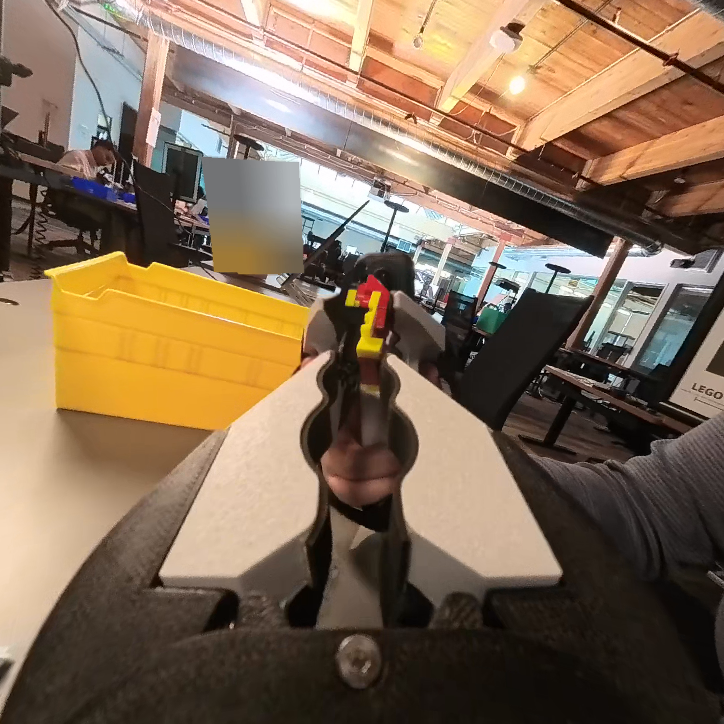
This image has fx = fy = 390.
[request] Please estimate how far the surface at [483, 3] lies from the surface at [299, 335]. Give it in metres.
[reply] 4.84 meters
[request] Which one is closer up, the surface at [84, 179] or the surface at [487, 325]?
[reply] The surface at [84, 179]
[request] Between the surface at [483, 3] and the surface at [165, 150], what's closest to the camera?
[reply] The surface at [165, 150]
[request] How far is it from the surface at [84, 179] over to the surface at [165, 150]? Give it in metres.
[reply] 1.31 meters
